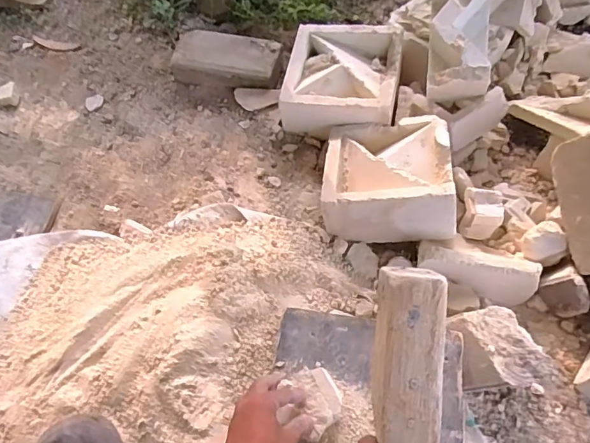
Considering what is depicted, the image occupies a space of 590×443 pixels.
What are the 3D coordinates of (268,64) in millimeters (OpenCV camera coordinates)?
(-53, -307, 950)

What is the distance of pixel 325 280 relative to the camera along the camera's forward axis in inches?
27.96

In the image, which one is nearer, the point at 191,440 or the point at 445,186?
the point at 191,440

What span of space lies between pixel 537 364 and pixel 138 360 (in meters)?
0.51

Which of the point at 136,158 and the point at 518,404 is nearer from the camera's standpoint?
the point at 518,404

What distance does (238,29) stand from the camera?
1.07 metres

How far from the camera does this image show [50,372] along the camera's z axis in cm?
60.8

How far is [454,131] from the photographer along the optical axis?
833mm

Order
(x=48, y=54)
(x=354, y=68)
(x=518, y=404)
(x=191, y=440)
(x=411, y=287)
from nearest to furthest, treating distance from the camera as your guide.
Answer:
(x=411, y=287) → (x=191, y=440) → (x=518, y=404) → (x=354, y=68) → (x=48, y=54)

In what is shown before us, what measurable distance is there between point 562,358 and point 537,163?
14.21 inches

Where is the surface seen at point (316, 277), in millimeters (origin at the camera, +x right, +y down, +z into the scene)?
(32, 84, 707)

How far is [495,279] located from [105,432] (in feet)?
1.86

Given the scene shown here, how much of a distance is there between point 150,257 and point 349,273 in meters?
0.31

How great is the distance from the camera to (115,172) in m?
0.87

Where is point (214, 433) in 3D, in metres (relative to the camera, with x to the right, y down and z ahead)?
(-0.101, 0.268, 0.585)

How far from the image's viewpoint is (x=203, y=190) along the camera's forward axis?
829 millimetres

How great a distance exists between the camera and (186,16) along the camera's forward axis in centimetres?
107.8

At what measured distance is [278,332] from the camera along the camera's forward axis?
2.134 feet

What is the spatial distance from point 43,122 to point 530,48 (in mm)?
984

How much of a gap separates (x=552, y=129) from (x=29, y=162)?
3.125 feet

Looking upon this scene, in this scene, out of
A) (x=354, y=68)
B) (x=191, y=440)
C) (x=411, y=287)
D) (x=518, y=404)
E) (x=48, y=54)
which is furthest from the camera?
(x=48, y=54)

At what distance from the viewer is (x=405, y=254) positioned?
0.76 meters

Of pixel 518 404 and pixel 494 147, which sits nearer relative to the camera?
pixel 518 404
